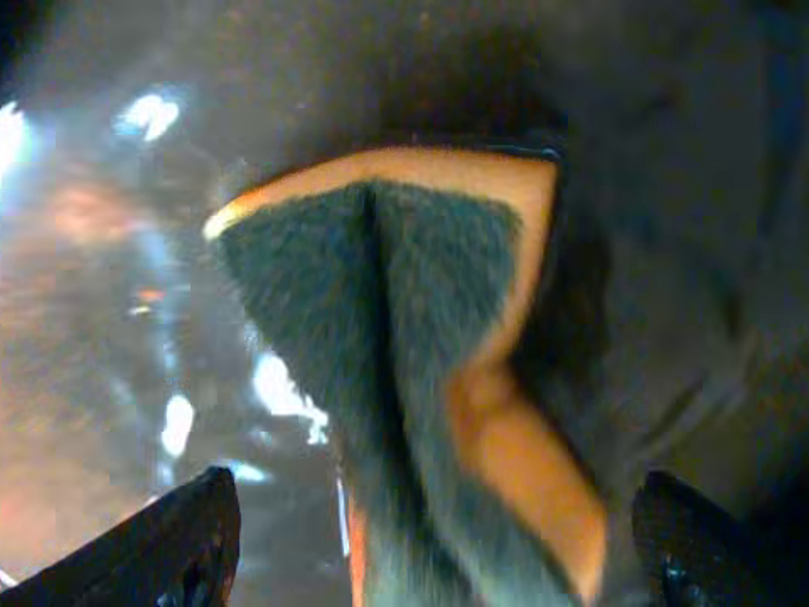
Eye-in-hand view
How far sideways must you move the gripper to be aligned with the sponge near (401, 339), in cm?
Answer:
0.5 cm left
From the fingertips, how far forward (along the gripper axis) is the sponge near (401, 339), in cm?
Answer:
0.7 cm
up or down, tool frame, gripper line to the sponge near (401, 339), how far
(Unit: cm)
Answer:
2.8 cm up
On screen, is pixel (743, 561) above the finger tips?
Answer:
no
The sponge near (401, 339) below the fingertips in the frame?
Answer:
no
